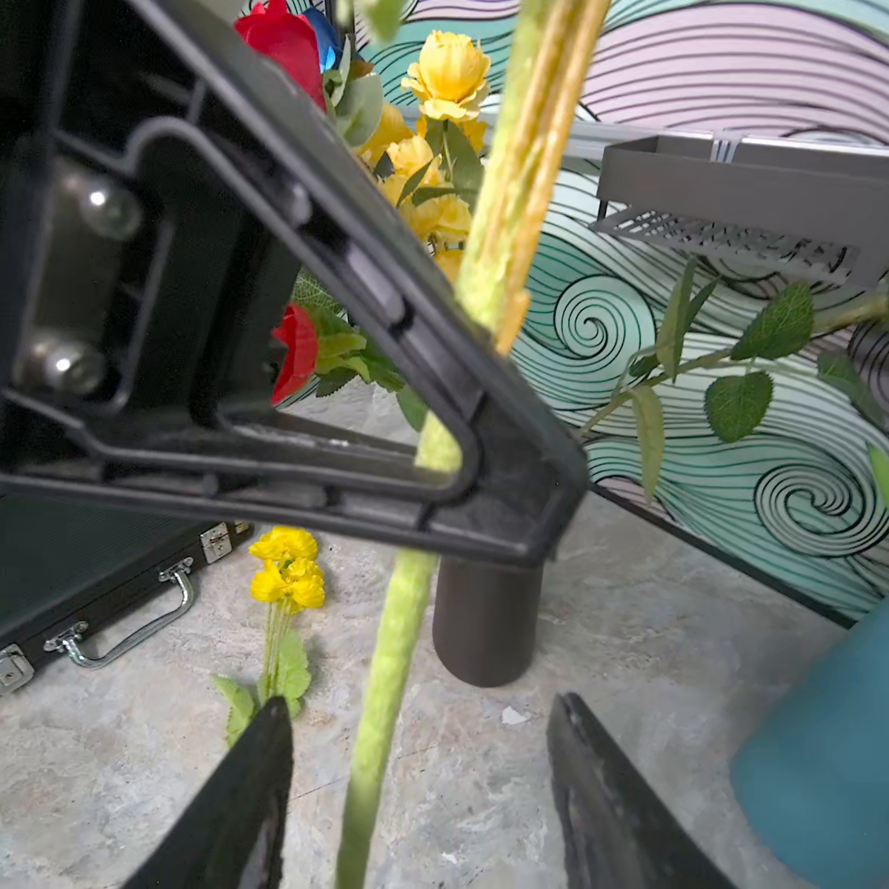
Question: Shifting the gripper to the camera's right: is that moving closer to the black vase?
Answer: yes

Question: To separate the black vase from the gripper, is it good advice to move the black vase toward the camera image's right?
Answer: yes

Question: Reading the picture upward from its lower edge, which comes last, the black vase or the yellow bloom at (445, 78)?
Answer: the yellow bloom

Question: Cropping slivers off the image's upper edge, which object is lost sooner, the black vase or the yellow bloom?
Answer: the yellow bloom

